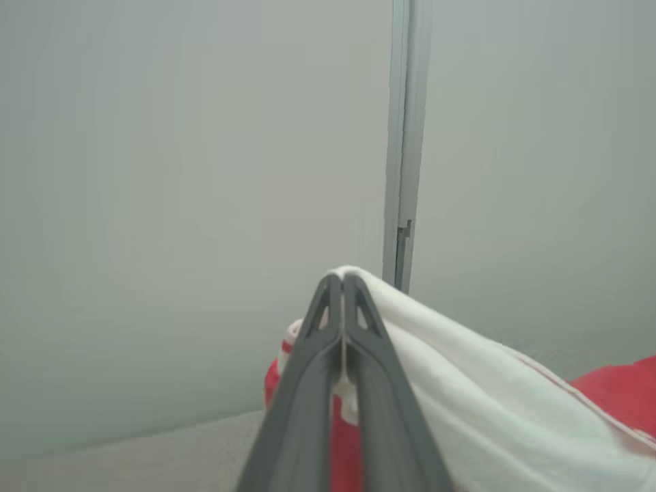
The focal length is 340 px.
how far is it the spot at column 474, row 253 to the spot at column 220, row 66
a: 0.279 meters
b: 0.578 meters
b
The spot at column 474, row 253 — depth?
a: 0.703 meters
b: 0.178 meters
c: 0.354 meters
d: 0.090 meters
a
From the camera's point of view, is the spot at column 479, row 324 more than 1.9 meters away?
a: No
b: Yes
a
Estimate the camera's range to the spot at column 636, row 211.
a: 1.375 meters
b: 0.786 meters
b
